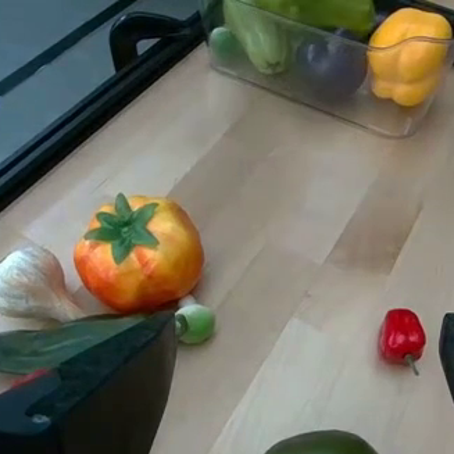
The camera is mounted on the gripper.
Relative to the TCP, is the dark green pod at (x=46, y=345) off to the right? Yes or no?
No
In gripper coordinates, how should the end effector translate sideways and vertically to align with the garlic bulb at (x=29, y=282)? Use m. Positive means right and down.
(-0.16, 0.06)
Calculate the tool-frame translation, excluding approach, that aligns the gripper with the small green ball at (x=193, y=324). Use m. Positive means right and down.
(-0.06, 0.08)
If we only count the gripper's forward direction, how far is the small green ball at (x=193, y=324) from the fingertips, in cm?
16
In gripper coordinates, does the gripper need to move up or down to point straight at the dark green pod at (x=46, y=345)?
down
